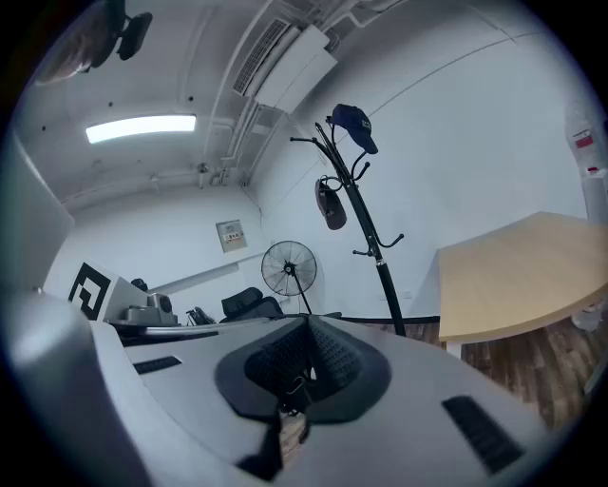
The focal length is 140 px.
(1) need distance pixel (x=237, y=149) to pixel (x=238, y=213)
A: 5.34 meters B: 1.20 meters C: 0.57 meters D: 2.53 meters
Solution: B
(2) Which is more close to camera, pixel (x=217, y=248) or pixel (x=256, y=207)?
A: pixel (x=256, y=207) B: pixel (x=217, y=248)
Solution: B
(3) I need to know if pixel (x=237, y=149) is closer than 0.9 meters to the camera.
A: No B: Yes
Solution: A
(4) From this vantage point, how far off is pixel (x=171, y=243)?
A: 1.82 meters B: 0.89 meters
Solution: A
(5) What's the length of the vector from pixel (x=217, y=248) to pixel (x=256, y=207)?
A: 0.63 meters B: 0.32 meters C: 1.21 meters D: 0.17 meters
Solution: C
